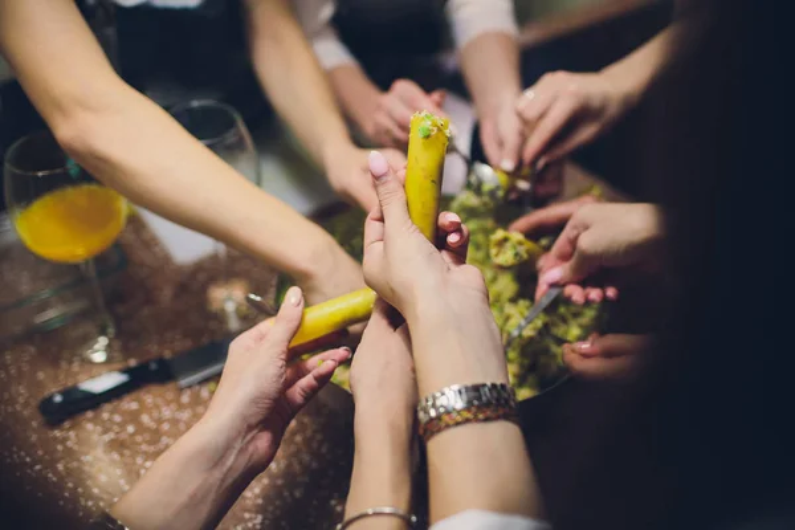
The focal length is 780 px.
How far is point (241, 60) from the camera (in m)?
0.973
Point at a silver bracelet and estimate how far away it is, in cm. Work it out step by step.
Position in the image: (465, 399)
Edge pixels: (418, 407), (513, 391)
Apparent span = sqrt((513 - 418)^2 + (407 - 391)^2) = 96 px
True span ≈ 5.8 cm
Depth = focal length * true span / apparent span = 780 * 5.8 / 96 = 47.1 cm
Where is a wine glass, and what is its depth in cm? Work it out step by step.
Position in the image: (240, 158)
Edge pixels: (216, 102), (237, 327)
Apparent span = sqrt((237 - 216)^2 + (327 - 102)^2) = 226 px
True span ≈ 20.4 cm
Depth = focal length * true span / apparent span = 780 * 20.4 / 226 = 70.4 cm
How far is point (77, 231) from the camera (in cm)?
68.0
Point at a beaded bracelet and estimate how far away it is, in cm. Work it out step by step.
Position in the image: (467, 418)
Edge pixels: (420, 428), (514, 408)
Apparent span = sqrt((514 - 420)^2 + (428 - 408)^2) = 96 px
True span ≈ 5.8 cm
Depth = focal length * true span / apparent span = 780 * 5.8 / 96 = 47.1 cm
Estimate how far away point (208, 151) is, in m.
0.675
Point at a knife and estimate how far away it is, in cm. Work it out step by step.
Position in the image: (135, 379)
Edge pixels: (39, 410), (228, 350)
Apparent span = sqrt((228 - 39)^2 + (410 - 350)^2) = 198 px
True span ≈ 16.9 cm
Depth = focal length * true span / apparent span = 780 * 16.9 / 198 = 66.6 cm
